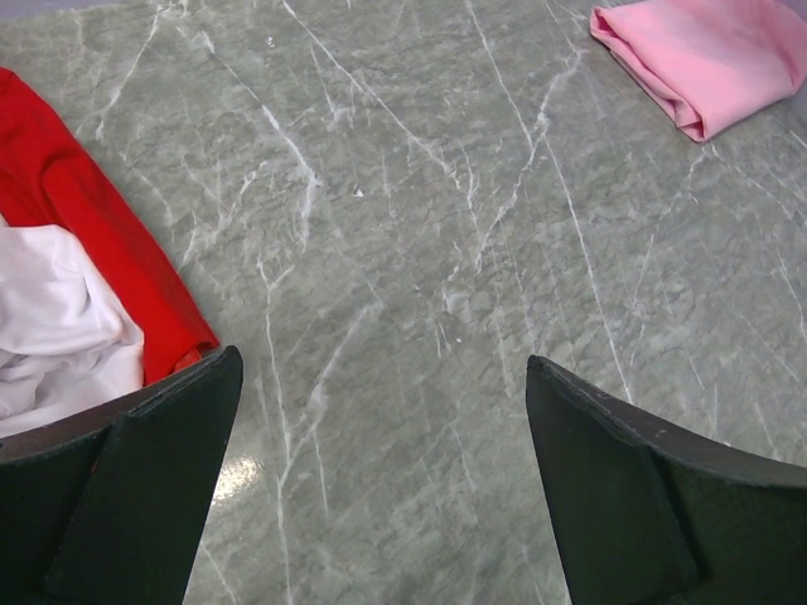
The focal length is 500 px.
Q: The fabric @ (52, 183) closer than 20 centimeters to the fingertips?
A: Nope.
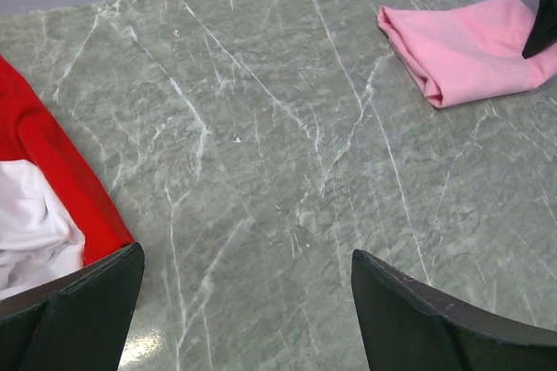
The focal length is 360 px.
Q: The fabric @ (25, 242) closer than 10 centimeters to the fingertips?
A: Nope.
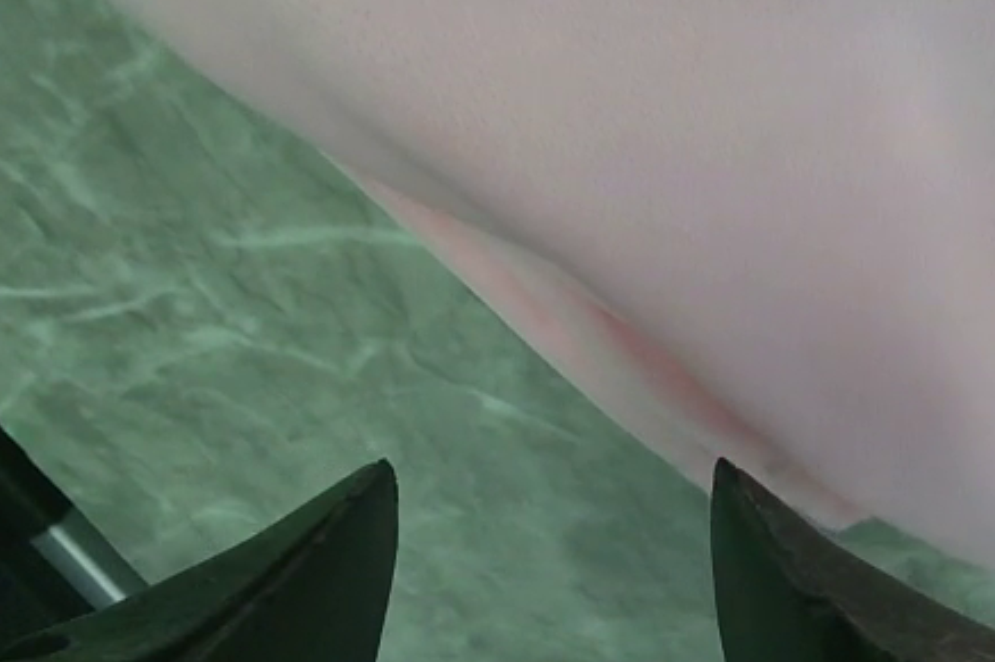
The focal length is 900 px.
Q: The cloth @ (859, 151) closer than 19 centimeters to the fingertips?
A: Yep.
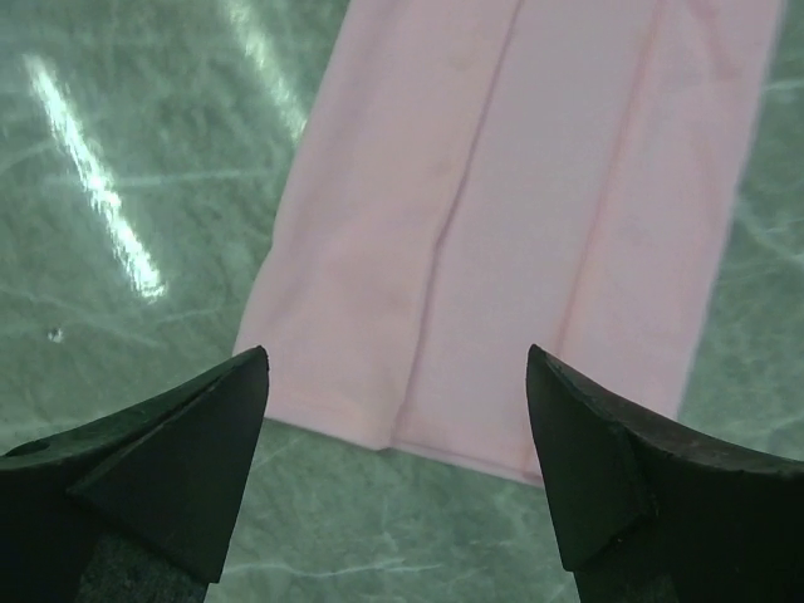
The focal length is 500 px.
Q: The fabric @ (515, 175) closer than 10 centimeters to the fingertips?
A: Nope.
